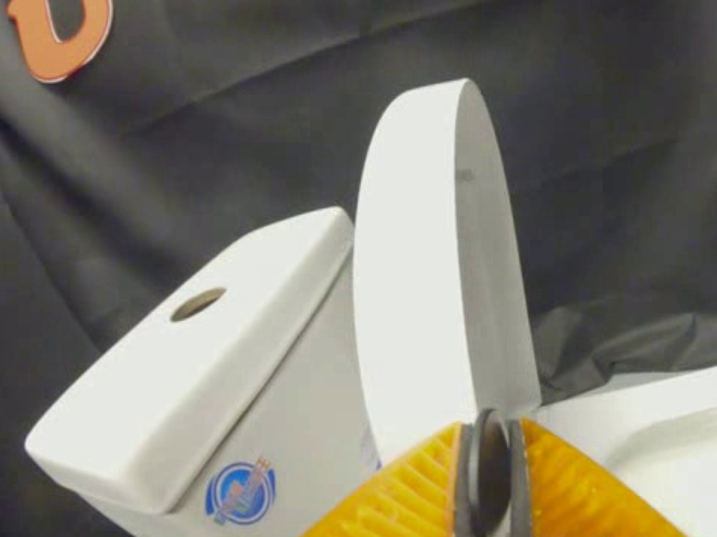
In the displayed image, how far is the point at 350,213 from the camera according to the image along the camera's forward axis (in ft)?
3.197

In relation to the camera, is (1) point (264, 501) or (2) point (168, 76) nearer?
(1) point (264, 501)

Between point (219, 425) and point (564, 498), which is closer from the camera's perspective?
point (564, 498)

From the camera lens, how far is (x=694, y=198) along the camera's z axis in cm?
80.8

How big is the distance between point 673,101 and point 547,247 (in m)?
0.430

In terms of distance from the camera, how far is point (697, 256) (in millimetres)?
859

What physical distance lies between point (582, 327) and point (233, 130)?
898mm

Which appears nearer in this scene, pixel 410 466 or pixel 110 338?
pixel 410 466

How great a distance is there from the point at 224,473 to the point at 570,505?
0.209 meters

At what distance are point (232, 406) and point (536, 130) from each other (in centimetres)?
78.2

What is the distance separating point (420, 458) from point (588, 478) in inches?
1.76

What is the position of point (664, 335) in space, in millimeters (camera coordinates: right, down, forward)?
(696, 195, 972)

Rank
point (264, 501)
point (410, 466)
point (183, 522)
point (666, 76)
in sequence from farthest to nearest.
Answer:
point (666, 76), point (264, 501), point (183, 522), point (410, 466)

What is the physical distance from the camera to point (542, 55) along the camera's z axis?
2.444ft

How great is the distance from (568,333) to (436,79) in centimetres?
71.2

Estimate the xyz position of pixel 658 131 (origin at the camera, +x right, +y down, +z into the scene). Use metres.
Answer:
(0.558, -0.301, 0.771)

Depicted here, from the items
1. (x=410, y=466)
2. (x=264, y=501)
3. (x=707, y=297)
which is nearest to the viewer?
(x=410, y=466)

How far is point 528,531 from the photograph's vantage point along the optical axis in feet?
0.276

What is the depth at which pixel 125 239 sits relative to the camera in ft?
3.284

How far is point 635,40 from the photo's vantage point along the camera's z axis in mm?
690

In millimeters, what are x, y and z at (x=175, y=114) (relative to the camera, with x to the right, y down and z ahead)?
(-379, -327, 877)

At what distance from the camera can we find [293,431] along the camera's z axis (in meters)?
0.314

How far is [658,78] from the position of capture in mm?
717
